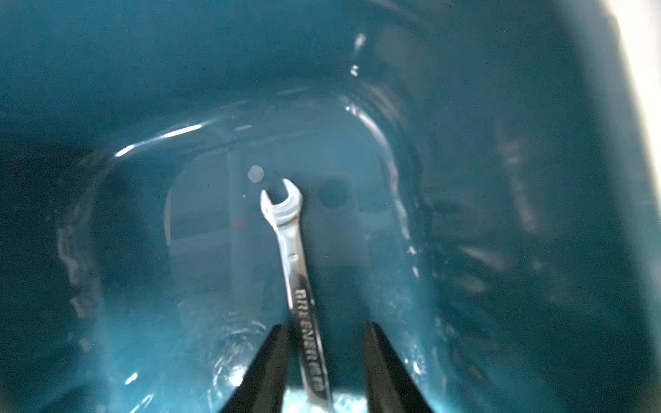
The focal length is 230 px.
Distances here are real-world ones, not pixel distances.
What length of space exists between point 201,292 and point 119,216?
4.4 centimetres

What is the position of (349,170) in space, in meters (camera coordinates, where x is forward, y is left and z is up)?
(0.093, -0.009, 0.012)

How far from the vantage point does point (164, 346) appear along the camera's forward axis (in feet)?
0.306

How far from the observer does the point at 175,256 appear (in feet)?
0.304

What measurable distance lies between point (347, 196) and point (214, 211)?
0.053 metres

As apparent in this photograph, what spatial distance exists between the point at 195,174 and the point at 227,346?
0.212 ft

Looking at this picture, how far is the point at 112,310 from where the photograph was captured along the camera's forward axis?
0.093 meters

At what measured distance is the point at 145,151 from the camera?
91 mm

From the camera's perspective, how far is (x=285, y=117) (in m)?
0.092

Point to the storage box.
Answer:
[501,178]

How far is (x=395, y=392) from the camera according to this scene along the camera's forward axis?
6.1 cm

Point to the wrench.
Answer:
[293, 250]

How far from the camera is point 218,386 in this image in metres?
0.091

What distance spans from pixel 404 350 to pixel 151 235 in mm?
110

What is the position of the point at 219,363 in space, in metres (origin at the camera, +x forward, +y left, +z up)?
(0.091, 0.042, -0.059)

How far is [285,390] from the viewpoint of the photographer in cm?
8.9
